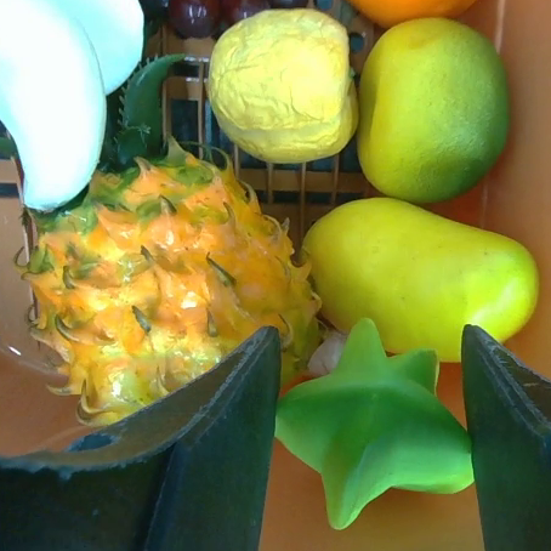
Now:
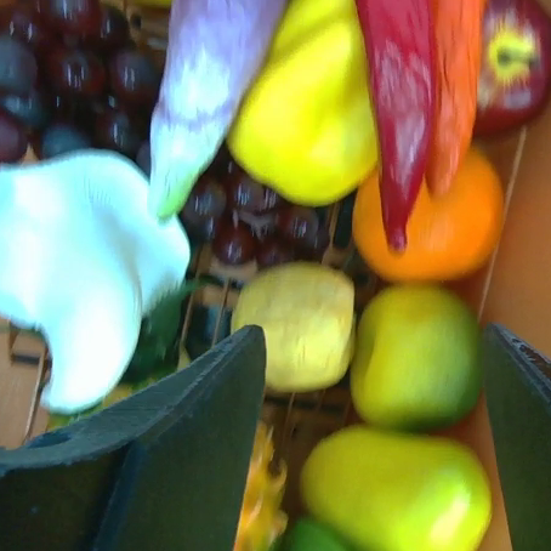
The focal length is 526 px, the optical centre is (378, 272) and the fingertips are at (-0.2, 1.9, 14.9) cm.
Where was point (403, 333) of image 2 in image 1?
[408, 63]
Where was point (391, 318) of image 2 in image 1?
[391, 50]
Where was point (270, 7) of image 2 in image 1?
out of view
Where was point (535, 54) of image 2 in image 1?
out of view
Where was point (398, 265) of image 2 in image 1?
out of view
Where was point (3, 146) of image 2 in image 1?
out of view
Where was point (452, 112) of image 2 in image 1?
out of view
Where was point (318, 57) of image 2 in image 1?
out of view
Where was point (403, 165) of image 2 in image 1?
out of view
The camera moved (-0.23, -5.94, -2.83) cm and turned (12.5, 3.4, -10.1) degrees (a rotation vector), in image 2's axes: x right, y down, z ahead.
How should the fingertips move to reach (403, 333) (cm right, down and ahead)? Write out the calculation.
Match in image 1: (408, 63)
Lens distortion: small
With the camera's turn undone = (408, 63) rotated by (-12.5, -3.4, 10.1) degrees = (400, 192)
Parallax in y = 192 - 333 = -141 px
Pixels from centre = 192 - 272 = -80 px
Depth = (focal length × move down - pixels from centre × move ahead) / parallax = (526 × (-5.94) - (-80) × (-2.83)) / (-141) = (-3124.44 - 226.4) / (-141) = -3350.84 / (-141) = 23.8 cm
Right of the camera = (x - centre x) × depth / focal length = (403 - 378) × 23.8 / 526 = 1.1 cm
Down from the camera = (y - centre y) × depth / focal length = (333 - 272) × 23.8 / 526 = 2.8 cm
Offset = (right, down, depth) - fingertips = (1.1, 2.8, 23.8) - (-0.2, 1.9, 14.9) = (1.3, 0.9, 8.9) cm
Is that point where the fingertips would close? no
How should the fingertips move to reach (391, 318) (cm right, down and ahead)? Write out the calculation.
Match in image 1: (391, 50)
Lens distortion: small
With the camera's turn undone = (391, 50) rotated by (-12.5, -3.4, 10.1) degrees = (387, 178)
Parallax in y = 178 - 318 = -140 px
Pixels from centre = 178 - 272 = -94 px
Depth = (focal length × move down - pixels from centre × move ahead) / parallax = (526 × (-5.94) - (-94) × (-2.83)) / (-140) = (-3124.44 - 266.02) / (-140) = -3390.46 / (-140) = 24.2 cm
Right of the camera = (x - centre x) × depth / focal length = (391 - 378) × 24.2 / 526 = 0.6 cm
Down from the camera = (y - centre y) × depth / focal length = (318 - 272) × 24.2 / 526 = 2.1 cm
Offset = (right, down, depth) - fingertips = (0.6, 2.1, 24.2) - (-0.2, 1.9, 14.9) = (0.8, 0.2, 9.3) cm
Is that point where the fingertips would close? no
